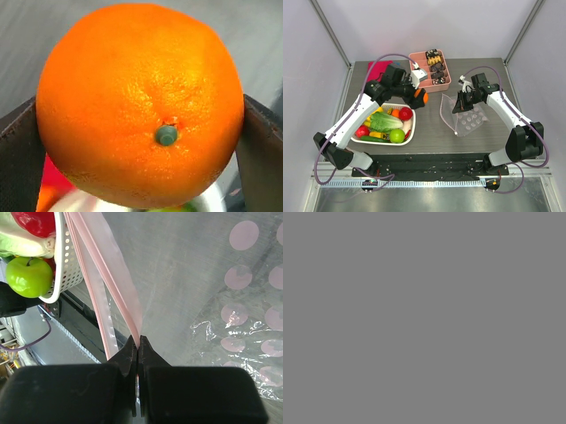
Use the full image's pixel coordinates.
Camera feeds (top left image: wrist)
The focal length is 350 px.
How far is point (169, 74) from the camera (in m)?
0.108
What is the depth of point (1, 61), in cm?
39.4
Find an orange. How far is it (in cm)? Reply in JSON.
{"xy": [139, 103], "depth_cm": 10.6}
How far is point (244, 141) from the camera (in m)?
0.126
